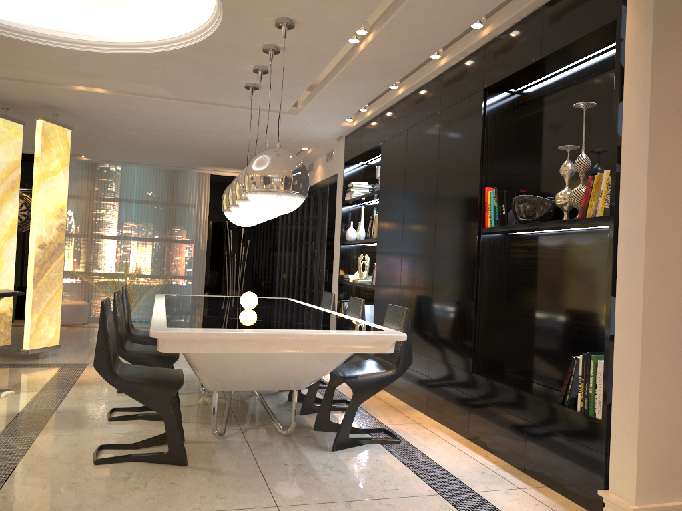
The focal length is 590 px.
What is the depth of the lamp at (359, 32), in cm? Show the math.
Opposite edges: (366, 24), (350, 43)
Physical size ≈ 16.9 cm
Size in the image = √((366 − 350)² + (43 − 24)²) = 25 px
Distance from the camera = focal length × physical size / size in the image = 590 × 16.9 / 25 = 398.8 cm
